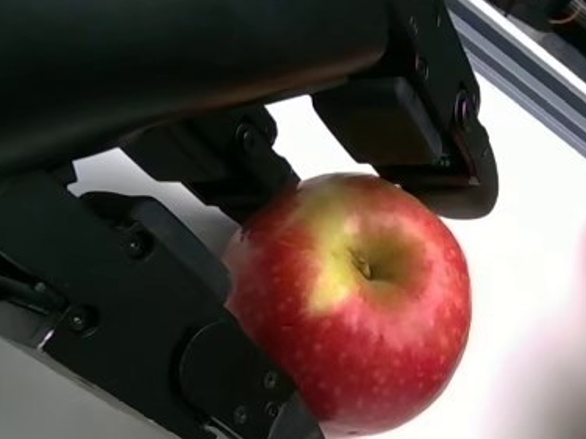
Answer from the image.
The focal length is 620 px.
is the point at <211, 414> more distant from the lens than the point at <482, 166>
(Y/N)
N
Check which of the point at <477, 186> and the point at <217, 311> is farther from the camera.
point at <477, 186>
Could you estimate how far the point at <255, 0> is from the camera (centimetres)?
7.4
distance from camera to the point at <400, 189> (centimetres)?
15.7
How far apart, point to point, are the point at <211, 414> and the point at <255, 0> (centimetres)?
6.6
Is the point at <30, 244> less than 20 centimetres away from where the picture was taken? (Y/N)
Y
